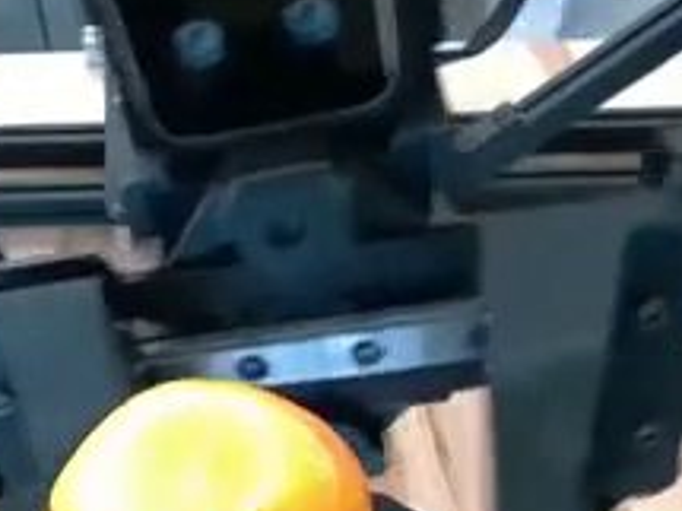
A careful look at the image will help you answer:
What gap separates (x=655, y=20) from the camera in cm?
59.7

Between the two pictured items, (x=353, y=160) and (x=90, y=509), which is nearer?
(x=90, y=509)

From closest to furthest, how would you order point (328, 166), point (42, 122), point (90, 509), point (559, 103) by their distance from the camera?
1. point (90, 509)
2. point (328, 166)
3. point (559, 103)
4. point (42, 122)

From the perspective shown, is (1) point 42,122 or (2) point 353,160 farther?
(1) point 42,122

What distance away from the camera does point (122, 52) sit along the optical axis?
0.16 meters

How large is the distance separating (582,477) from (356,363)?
0.05m

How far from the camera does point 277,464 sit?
90 millimetres

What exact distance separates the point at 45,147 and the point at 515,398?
0.54 meters

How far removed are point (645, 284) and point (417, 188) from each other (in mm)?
41

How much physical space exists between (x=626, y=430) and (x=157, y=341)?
7.9 cm

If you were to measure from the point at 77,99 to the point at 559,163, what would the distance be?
0.31m

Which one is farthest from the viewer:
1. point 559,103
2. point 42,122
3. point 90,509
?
point 42,122

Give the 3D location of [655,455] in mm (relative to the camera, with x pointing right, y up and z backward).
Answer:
(51, -34, -183)

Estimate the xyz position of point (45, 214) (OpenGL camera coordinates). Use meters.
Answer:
(-0.177, 0.026, -0.605)

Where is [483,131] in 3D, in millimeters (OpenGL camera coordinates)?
(76, 68, -629)

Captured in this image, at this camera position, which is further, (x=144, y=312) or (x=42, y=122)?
(x=42, y=122)

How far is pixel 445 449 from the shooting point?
1.713ft

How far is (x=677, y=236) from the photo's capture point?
164mm

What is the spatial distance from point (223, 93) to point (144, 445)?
93mm

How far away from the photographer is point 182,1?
6.30 inches

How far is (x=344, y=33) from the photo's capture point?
0.17 metres

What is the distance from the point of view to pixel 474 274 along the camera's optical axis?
0.19 metres

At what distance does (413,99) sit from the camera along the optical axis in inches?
7.25
